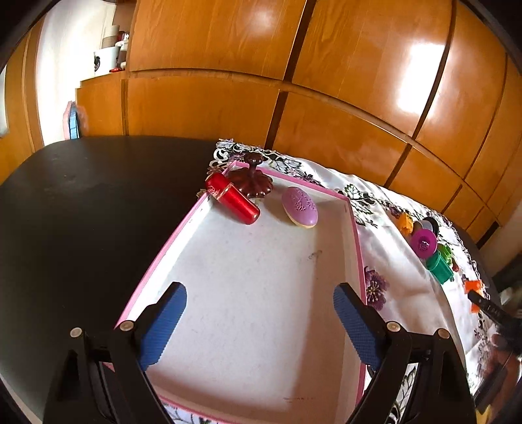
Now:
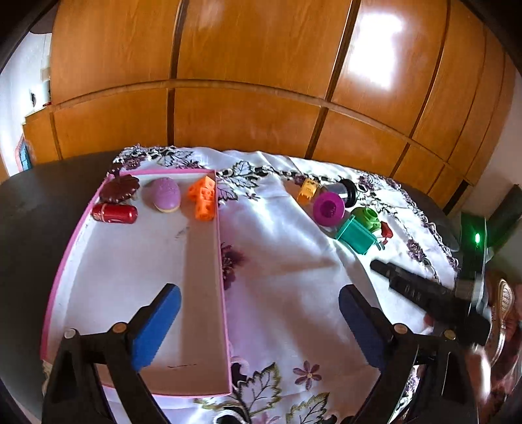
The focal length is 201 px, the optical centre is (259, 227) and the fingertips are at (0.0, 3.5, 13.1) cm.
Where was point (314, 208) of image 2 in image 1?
[413, 241]
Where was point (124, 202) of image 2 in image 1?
[252, 199]
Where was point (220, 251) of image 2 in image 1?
[364, 277]
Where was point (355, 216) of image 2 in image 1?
[440, 251]
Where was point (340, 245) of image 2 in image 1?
[431, 275]
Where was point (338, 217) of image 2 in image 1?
[431, 251]
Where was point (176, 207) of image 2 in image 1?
[314, 224]
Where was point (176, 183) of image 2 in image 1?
[310, 198]
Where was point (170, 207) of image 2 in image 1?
[309, 223]
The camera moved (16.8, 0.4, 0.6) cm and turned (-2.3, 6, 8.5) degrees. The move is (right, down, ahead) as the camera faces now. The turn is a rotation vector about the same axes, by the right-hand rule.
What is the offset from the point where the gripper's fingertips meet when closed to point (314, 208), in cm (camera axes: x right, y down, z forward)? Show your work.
Match in image 1: (413, 241)
Lens distortion: too large to triangulate
Estimated depth ≈ 32.5 cm
Right of the camera ≈ 9.2 cm
Down from the camera ≈ -3.2 cm
From the fingertips = (right, down, depth) - fingertips = (9.2, -3.2, 32.5) - (0.0, 3.5, 13.1) = (9.2, -6.7, 19.4) cm
Between the fingers? no
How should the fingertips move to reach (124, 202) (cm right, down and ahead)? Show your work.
Match in image 1: (252, 199)
Lens distortion: too large to triangulate
Estimated depth ≈ 23.7 cm
Right of the camera ≈ -19.2 cm
Down from the camera ≈ -3.7 cm
From the fingertips = (right, down, depth) - fingertips = (-19.2, -3.7, 23.7) - (0.0, 3.5, 13.1) = (-19.2, -7.2, 10.6) cm
Between the fingers? no
